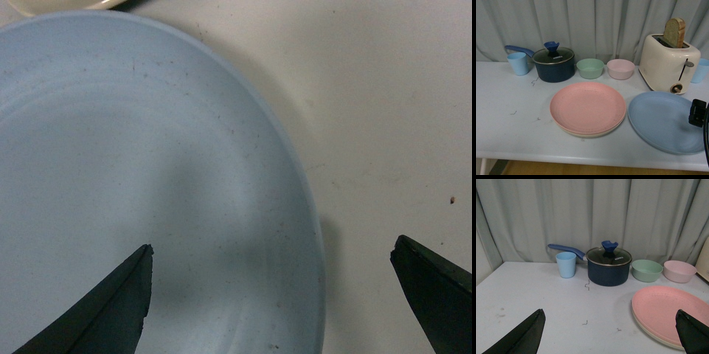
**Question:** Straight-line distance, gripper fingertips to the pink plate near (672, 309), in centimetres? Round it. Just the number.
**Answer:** 44

